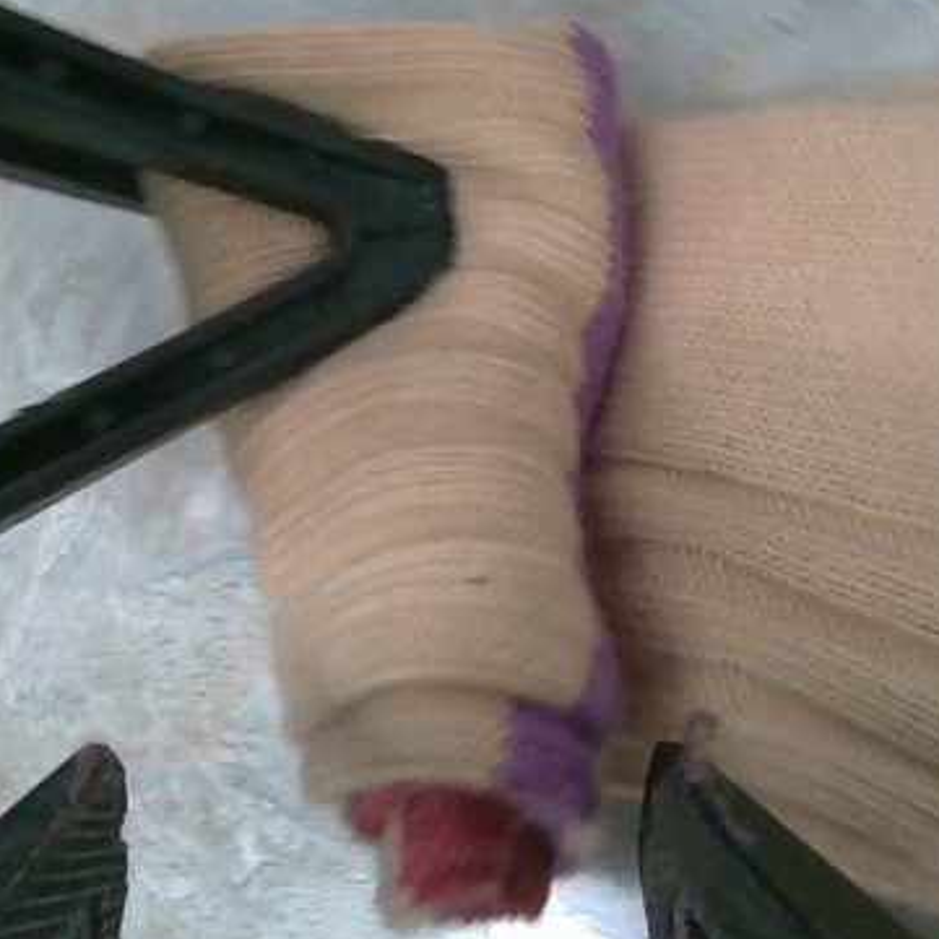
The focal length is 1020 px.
The off-center distance of the fabric at 451,690 from the gripper centerline is 6 mm right.
